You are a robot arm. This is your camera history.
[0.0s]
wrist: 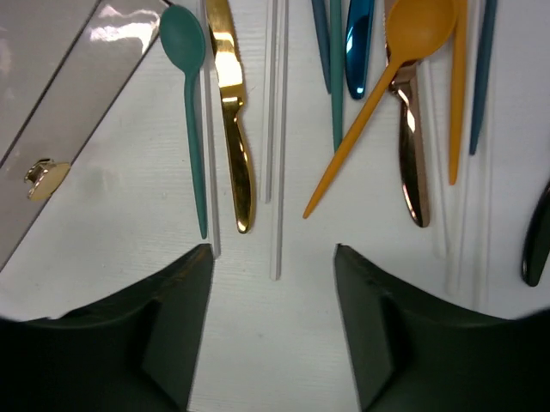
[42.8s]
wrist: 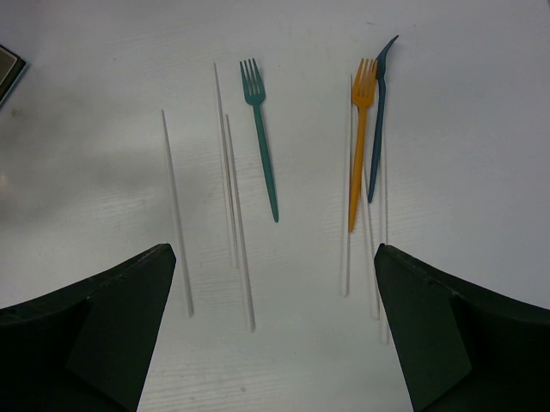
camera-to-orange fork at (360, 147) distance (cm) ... 34.4
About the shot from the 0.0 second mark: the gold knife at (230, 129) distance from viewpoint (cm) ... 25.6
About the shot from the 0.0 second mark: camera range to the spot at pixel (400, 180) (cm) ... 24.6
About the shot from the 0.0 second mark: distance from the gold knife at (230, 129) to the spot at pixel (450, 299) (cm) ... 21.4
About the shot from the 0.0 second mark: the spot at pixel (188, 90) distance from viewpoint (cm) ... 25.4
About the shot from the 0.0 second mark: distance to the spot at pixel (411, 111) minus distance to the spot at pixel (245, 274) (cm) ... -5.3
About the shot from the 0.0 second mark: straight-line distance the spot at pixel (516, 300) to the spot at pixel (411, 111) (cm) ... 16.4
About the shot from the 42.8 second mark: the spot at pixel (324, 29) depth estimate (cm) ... 37.4
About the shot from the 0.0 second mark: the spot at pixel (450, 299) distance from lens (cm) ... 26.0
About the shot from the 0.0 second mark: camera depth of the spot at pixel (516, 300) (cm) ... 25.1
